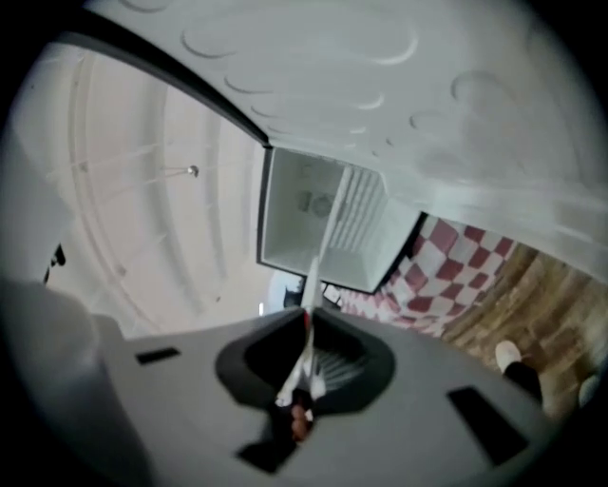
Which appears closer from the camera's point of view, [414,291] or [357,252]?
[414,291]

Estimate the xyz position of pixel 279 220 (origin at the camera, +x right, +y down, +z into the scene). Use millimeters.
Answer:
(-118, -88, 600)

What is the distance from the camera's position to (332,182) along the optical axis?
538 mm

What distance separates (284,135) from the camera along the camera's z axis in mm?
209

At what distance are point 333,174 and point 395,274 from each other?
0.438m

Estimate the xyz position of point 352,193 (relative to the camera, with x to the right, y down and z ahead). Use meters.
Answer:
(0.178, -0.186, 0.536)

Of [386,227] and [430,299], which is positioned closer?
[430,299]

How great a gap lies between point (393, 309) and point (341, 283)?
0.206 meters

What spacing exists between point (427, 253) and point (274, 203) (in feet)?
1.625

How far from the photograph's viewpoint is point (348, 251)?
67.9cm

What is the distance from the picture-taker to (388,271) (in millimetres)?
469

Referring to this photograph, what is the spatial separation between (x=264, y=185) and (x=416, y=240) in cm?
48.4

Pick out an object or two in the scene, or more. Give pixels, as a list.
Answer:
- plate (313, 286)

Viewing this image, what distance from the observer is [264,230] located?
1.522 ft

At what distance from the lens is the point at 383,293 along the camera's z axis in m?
0.507

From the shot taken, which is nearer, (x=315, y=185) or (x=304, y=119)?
(x=304, y=119)

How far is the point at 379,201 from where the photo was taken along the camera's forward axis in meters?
0.524

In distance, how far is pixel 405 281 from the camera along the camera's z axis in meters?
0.399
